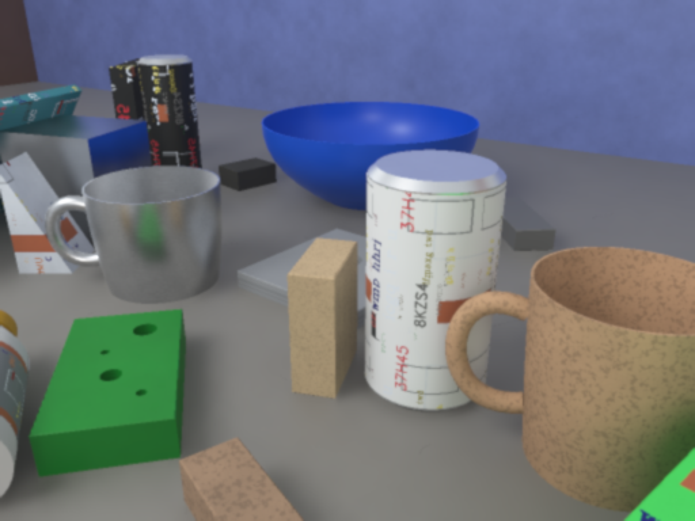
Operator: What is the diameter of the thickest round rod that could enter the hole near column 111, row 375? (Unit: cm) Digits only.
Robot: 1
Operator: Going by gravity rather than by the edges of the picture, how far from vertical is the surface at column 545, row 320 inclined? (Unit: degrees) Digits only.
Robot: 2
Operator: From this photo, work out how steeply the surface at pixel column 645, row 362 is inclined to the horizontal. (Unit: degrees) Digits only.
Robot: 87
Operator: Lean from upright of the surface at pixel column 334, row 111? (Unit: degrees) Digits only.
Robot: 8
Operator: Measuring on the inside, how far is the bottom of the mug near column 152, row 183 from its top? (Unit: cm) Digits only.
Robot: 7
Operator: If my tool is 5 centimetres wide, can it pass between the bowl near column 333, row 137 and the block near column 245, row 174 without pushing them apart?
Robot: no
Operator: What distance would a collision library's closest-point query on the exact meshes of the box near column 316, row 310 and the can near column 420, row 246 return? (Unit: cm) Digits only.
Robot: 1
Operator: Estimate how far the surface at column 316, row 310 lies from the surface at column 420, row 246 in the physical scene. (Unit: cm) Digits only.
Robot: 6
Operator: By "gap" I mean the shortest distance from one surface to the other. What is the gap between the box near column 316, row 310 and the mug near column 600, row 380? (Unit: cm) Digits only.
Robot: 6
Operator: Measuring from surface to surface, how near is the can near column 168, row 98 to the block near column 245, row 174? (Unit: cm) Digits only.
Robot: 2
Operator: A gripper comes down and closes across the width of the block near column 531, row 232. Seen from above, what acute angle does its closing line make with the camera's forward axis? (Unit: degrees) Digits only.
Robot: 84
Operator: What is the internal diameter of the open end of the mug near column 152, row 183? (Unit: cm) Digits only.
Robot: 9
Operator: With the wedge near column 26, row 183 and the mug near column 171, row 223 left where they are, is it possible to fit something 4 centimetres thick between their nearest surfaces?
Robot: no
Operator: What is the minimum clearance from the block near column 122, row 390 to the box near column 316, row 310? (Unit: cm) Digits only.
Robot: 6
